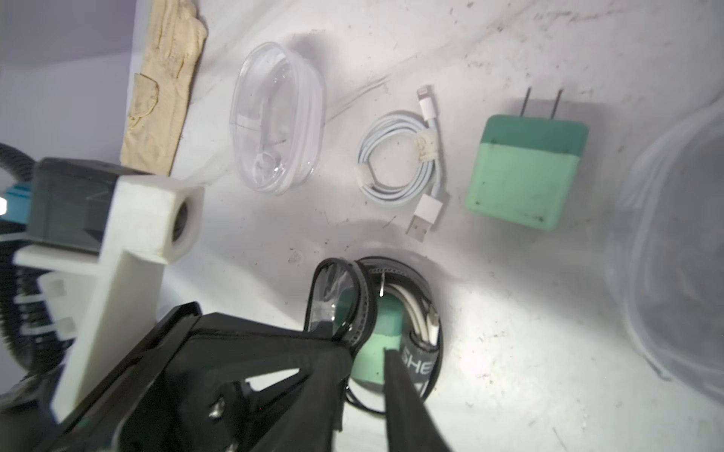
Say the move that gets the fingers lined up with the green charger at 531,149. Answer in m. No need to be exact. Right 0.08 metres and up 0.06 metres
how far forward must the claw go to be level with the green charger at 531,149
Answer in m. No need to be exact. 0.05 metres
